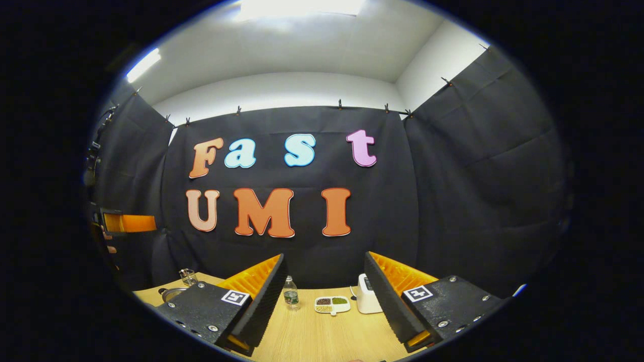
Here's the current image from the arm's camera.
Input: Given point [397, 267] and point [246, 200], return the one farther from the camera.
Output: Point [246, 200].
Input: Depth of point [427, 116] from the viewer? Give it in mm.
Output: 836mm.
Input: Tell me the distance from the viewpoint to point [408, 114]. Give it in mm.
Output: 1043mm.
Input: Tell me the distance from the viewpoint to point [294, 225]. Give it in mm.
Output: 850mm.
Input: Say the depth of point [329, 83]. Give it in mm.
Output: 1588mm.
Input: Tell me how far into the scene point [431, 199] sits, measured from the camera. Give it in mm.
Output: 804mm.
